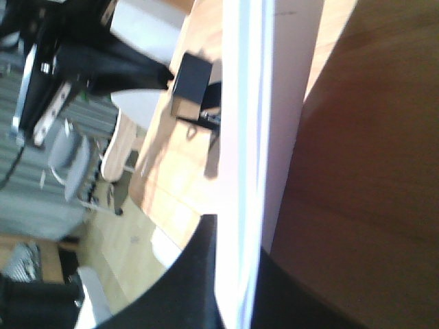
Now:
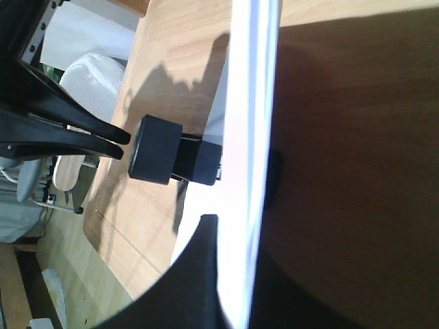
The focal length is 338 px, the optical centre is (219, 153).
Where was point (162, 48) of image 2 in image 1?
[204, 36]
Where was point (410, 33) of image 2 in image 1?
out of view
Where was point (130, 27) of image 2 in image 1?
[178, 25]
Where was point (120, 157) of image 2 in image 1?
[168, 89]
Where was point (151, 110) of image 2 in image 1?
hidden
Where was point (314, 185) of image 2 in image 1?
[314, 116]
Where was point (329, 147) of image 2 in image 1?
[327, 86]
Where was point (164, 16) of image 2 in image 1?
[208, 11]
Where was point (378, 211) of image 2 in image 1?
[357, 123]
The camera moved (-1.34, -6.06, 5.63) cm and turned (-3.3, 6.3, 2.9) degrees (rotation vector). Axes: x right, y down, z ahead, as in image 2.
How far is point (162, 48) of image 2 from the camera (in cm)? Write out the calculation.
In image 1: (204, 36)
Lens distortion: small
Corrected for the turn = (204, 36) rotated by (3.3, -6.3, -2.9) degrees = (159, 14)
Shift in y = 14 − 48 = -34 px
Pixels from centre = 14 − 153 = -139 px
Depth = (focal length × move down − pixels from centre × move ahead) / shift = (338 × (-6.06) − (-139) × 5.63) / (-34) = (-2048.28 − (-782.57)) / (-34) = -1265.71 / (-34) = 37.2 cm
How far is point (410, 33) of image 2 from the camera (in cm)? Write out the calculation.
In image 1: out of view, so can't triangulate
Depth ≈ 16.4 cm
